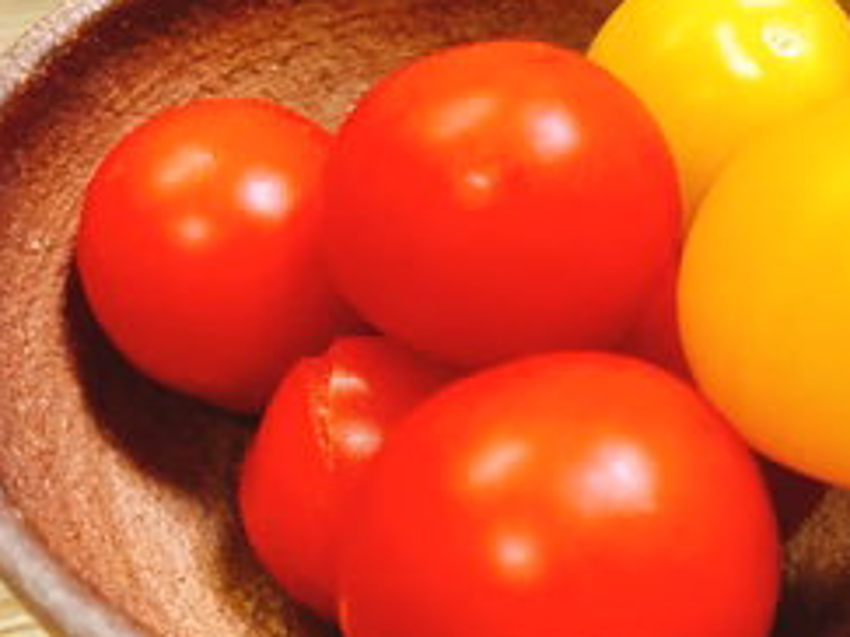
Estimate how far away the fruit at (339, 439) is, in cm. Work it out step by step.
Opposite edges: (389, 339), (271, 576)
Physical size ≈ 2.4 cm
Size in pixels = √((389 − 271)² + (576 − 339)²) = 265 px
Focal length ≈ 1130 px
Distance from the camera = focal length × physical size / size in pixels = 1130 × 2.4 / 265 = 10.2 cm
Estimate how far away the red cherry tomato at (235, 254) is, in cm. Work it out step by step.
Opposite edges: (229, 97), (230, 410)
Physical size ≈ 3.0 cm
Size in pixels = √((230 − 229)² + (410 − 97)²) = 313 px
Distance from the camera = focal length × physical size / size in pixels = 1130 × 3.0 / 313 = 10.8 cm
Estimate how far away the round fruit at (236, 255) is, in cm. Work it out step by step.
Opposite edges: (222, 96), (222, 407)
Physical size ≈ 3.0 cm
Size in pixels = 407 − 96 = 311 px
Distance from the camera = focal length × physical size / size in pixels = 1130 × 3.0 / 311 = 10.9 cm
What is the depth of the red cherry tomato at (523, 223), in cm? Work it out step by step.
Opposite edges: (323, 203), (681, 203)
Physical size ≈ 3.1 cm
Size in pixels = 681 − 323 = 358 px
Distance from the camera = focal length × physical size / size in pixels = 1130 × 3.1 / 358 = 9.8 cm
